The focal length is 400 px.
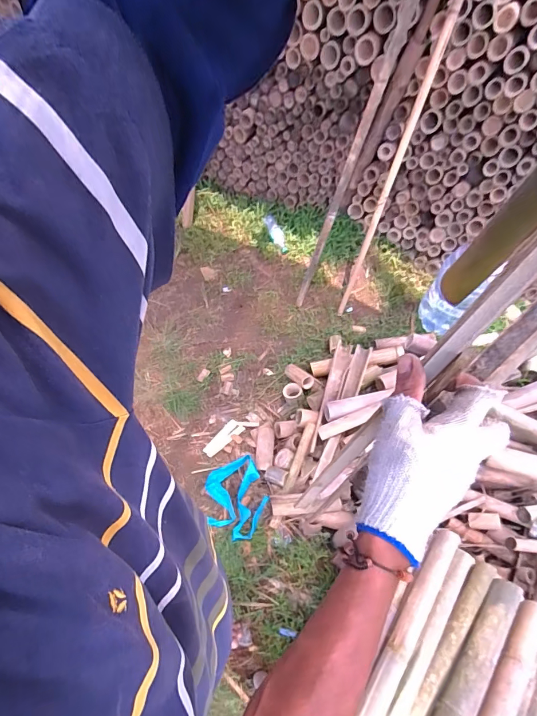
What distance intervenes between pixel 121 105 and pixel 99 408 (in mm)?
152

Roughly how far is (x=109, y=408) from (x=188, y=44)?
185mm

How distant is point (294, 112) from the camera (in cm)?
203.0

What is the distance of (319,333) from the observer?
6.516ft

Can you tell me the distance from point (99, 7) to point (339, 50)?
190.9 centimetres

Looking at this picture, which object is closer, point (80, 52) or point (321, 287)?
point (80, 52)

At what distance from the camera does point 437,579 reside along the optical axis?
1.089 m

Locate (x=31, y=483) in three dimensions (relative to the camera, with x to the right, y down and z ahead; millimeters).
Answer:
(-109, 60, 162)

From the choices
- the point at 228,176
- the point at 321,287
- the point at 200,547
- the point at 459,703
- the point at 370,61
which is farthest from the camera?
the point at 228,176

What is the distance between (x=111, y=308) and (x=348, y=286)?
195.0 centimetres

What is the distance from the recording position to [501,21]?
1.594 metres

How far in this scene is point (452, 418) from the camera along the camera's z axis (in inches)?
13.10

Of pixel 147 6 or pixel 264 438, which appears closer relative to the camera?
pixel 147 6

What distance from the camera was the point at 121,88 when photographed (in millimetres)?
180

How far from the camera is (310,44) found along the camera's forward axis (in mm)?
1823

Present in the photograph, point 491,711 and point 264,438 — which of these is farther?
point 264,438

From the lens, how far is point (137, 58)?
18.7 cm

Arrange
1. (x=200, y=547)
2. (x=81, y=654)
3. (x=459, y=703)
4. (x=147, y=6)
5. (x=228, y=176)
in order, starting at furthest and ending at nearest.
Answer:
1. (x=228, y=176)
2. (x=459, y=703)
3. (x=200, y=547)
4. (x=147, y=6)
5. (x=81, y=654)

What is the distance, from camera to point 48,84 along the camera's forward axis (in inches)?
6.60

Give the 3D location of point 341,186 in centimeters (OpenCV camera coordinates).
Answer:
(26.3, -61.6, 178.1)

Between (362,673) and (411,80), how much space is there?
2.033 m

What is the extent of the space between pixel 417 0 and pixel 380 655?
199.6cm

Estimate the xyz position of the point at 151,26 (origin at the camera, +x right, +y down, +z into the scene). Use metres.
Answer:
(-0.050, -0.126, 0.187)
